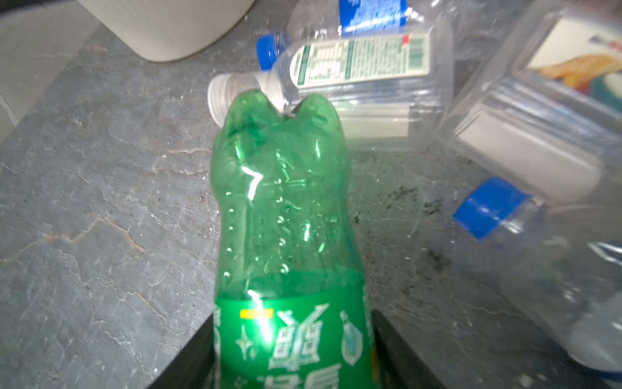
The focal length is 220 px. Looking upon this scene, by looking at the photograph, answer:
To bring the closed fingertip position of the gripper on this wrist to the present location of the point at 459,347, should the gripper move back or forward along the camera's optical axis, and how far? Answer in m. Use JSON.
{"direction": "forward", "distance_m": 0.027}

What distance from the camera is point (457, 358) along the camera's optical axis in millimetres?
120

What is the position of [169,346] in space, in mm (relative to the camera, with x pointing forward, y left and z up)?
(167, 98, -109)

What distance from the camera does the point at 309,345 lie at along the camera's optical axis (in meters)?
0.058

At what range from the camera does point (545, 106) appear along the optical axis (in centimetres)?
8.9

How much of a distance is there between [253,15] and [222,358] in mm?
308

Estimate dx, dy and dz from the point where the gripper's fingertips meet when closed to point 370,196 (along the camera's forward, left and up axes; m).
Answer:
(0.064, -0.054, 0.049)

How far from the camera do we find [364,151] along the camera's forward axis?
16.9cm

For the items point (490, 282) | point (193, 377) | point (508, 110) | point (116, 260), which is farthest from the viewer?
point (116, 260)

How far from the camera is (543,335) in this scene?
0.374 feet

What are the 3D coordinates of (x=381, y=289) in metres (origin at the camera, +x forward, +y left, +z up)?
(0.140, -0.054, -0.057)

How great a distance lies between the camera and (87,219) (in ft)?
0.757

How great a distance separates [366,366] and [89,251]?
0.275 meters

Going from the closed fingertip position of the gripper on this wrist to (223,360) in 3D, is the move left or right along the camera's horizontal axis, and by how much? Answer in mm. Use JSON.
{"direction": "left", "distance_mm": 20}

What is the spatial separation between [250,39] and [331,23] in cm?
13.2

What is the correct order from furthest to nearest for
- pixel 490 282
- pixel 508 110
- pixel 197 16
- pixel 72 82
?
pixel 72 82 → pixel 197 16 → pixel 490 282 → pixel 508 110

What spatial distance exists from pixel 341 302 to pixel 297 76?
0.119m

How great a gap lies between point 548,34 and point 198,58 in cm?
29.2

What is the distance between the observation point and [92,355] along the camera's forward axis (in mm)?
182

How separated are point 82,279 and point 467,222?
0.317 meters

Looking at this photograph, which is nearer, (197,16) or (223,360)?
(223,360)

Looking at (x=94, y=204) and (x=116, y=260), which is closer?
(x=116, y=260)

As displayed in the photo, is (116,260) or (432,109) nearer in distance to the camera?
(432,109)

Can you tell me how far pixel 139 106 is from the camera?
0.864 feet

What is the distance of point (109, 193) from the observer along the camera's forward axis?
0.233m

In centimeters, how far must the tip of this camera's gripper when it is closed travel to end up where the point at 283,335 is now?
3.9

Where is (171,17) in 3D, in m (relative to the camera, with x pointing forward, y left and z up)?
(0.224, 0.129, 0.171)
